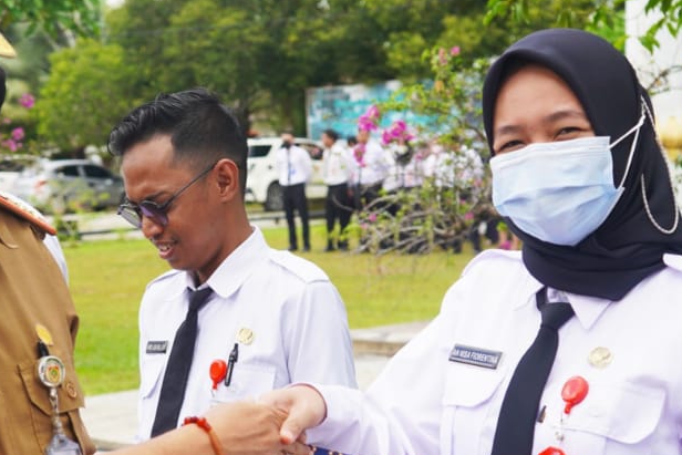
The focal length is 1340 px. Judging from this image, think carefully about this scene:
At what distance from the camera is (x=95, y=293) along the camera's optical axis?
56.3 ft

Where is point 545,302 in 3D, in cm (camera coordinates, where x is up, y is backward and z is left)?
(-14, -251, -38)

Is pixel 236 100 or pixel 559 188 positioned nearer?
pixel 559 188

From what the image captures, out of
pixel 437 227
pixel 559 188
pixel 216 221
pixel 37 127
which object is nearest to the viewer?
pixel 559 188

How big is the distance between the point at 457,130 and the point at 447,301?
6.23 m

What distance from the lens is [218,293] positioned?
348 cm

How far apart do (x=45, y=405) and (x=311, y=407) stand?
1.53 feet

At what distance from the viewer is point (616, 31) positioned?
23.5 ft

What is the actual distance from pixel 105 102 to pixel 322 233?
20958 mm

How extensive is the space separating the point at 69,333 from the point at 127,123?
1407 mm

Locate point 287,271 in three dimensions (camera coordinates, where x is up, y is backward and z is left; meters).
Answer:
(-0.11, -3.46, 0.14)

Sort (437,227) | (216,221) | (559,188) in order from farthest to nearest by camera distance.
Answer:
(437,227) > (216,221) > (559,188)

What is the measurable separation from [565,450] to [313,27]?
4216cm

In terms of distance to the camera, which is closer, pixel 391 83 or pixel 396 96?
pixel 396 96

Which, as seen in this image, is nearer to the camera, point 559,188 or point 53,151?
point 559,188

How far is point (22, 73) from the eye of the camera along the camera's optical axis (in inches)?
2026

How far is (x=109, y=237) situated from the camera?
27806 millimetres

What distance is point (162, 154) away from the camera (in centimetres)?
355

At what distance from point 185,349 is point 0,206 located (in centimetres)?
115

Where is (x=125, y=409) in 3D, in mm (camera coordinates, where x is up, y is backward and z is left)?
(-1257, -9178, 1491)

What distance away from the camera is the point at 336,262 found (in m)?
19.9

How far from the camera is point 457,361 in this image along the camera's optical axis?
2547 mm

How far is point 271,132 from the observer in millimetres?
51705
